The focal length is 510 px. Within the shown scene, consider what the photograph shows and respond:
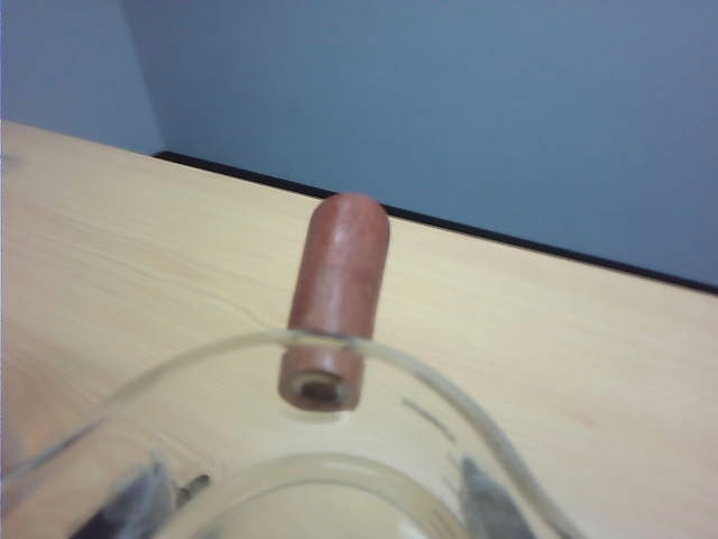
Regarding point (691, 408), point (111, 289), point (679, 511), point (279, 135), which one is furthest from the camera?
point (279, 135)

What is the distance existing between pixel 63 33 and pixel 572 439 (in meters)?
2.340

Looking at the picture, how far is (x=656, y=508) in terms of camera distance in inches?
12.15

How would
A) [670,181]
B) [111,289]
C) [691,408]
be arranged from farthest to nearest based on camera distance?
[670,181], [111,289], [691,408]

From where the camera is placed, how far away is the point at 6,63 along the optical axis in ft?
6.014

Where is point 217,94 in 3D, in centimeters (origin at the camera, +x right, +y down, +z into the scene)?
(-63.1, -73.5, 217.8)

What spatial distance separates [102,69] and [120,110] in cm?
19.1

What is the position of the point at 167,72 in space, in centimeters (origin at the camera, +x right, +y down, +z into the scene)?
(-86.9, -85.9, 225.5)

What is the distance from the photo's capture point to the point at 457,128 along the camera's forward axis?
1.690 m

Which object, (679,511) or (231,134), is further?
(231,134)

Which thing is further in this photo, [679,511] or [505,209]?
[505,209]

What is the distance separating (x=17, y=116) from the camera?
1.923 m

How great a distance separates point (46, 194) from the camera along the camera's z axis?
67.4 cm

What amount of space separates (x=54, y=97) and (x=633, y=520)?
236.9 cm

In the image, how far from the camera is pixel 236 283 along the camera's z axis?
50.3 cm

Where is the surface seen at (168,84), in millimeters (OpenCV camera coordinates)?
(-879, -818, 2294)

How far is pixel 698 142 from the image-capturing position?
4.412 ft

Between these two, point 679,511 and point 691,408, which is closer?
point 679,511

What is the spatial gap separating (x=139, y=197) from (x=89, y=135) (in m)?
1.858

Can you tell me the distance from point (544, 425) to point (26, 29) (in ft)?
7.409

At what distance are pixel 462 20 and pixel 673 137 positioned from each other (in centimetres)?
66.5

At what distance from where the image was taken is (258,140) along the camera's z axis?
221.3 cm

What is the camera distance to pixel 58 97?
6.727 feet
